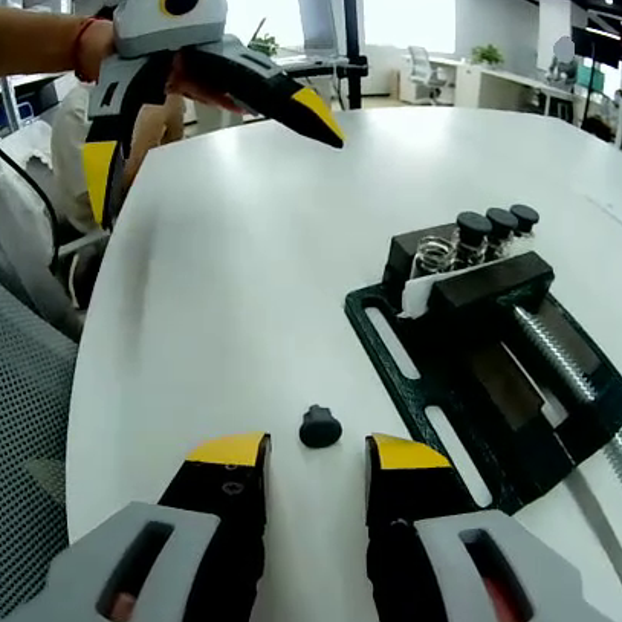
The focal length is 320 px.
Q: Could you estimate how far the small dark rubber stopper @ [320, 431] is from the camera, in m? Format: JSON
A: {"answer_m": 0.129}
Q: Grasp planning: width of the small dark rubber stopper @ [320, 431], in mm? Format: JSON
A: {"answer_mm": 17}
